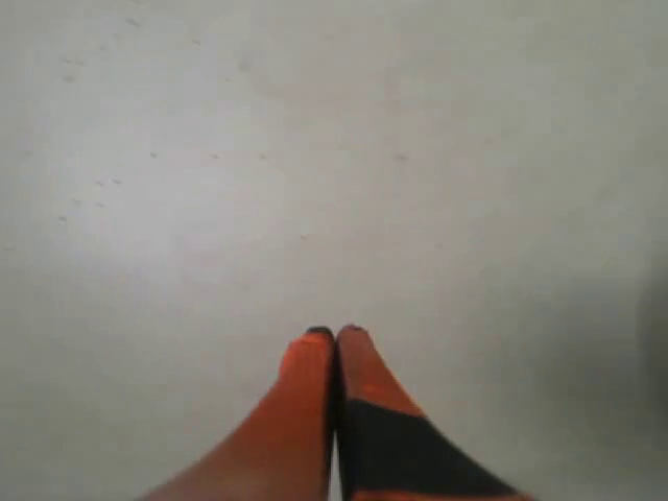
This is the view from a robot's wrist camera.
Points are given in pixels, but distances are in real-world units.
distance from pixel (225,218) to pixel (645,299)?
Estimated: 183 mm.

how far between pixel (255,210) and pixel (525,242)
119 mm or so.

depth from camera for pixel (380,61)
226 mm.

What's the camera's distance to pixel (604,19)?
Pixel (604,19) sits about 214 mm away.

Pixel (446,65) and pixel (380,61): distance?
Looks like 28 mm.

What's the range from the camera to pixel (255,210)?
Its depth is about 235 mm.

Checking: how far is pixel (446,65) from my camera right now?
Roughly 223 mm from the viewpoint.

